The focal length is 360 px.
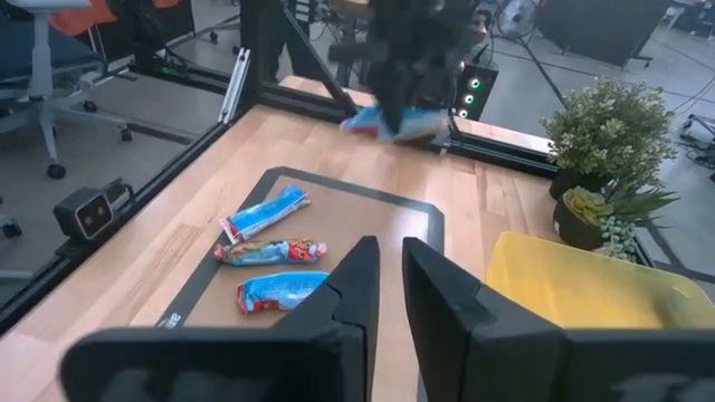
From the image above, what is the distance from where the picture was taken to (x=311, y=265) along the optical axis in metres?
0.454

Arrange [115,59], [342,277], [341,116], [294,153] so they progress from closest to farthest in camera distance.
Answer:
1. [342,277]
2. [294,153]
3. [341,116]
4. [115,59]

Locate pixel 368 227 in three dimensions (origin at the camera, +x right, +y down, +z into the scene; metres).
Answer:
(0.017, 0.042, 0.528)

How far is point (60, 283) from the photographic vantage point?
0.379 meters

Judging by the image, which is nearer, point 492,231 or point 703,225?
point 492,231

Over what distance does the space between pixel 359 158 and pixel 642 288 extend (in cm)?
47.3

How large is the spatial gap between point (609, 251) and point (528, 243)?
0.558ft

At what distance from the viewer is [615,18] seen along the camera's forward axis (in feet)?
15.054

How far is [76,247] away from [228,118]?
363mm

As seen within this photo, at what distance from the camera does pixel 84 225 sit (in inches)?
15.59

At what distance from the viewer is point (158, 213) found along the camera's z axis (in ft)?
1.568

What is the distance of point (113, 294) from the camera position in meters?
0.375

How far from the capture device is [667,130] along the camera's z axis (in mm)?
548

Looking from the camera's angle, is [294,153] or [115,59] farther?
[115,59]

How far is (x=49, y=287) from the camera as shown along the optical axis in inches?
14.52

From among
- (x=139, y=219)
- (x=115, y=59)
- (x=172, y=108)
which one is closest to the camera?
(x=139, y=219)

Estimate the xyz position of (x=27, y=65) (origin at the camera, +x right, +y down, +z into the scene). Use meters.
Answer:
(-1.377, -0.559, 1.485)

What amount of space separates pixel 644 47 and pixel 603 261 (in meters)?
6.155

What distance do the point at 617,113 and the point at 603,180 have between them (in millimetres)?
106

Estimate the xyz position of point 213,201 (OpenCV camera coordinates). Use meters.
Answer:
(-0.205, 0.004, 0.515)

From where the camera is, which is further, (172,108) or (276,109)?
(172,108)

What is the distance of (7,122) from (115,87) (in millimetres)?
927

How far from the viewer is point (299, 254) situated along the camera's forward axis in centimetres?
43.4
